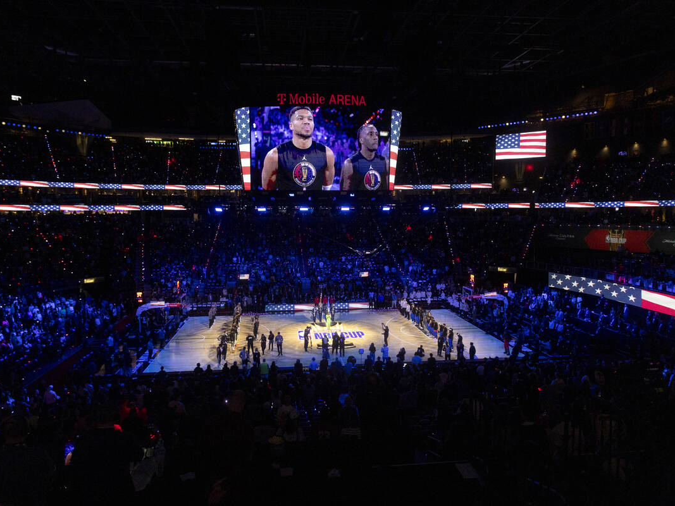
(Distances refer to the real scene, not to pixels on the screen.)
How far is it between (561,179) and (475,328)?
1851cm

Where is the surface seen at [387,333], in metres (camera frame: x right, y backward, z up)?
(2.29, -20.21, -3.71)

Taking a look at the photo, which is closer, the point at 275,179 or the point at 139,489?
the point at 139,489

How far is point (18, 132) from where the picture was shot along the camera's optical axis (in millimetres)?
33455

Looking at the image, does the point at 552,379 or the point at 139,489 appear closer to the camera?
the point at 139,489

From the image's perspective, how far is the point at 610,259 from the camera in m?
28.0

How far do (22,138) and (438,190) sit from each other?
1412 inches

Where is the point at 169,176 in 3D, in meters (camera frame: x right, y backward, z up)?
(-14.70, -37.72, 6.68)

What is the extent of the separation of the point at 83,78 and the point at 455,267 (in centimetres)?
2705

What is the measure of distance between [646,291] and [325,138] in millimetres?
16980

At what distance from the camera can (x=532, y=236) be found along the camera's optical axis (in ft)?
115

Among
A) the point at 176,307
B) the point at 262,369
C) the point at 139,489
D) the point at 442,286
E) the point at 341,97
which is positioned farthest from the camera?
the point at 442,286

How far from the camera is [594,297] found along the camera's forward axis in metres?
25.3

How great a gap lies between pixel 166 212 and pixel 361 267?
18.6 metres

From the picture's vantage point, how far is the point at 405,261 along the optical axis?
34034mm

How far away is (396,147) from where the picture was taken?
24.2 metres

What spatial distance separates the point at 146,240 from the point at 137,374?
20.9m

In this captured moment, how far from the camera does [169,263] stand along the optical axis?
31.4 metres

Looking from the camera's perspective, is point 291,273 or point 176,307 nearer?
point 176,307

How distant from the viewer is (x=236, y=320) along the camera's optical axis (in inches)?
864

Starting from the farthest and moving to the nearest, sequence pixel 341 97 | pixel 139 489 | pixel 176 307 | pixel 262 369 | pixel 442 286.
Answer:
pixel 442 286, pixel 176 307, pixel 341 97, pixel 262 369, pixel 139 489

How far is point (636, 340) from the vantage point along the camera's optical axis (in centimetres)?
1819

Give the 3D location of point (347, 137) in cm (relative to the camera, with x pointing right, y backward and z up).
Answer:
(52, -2308, 610)
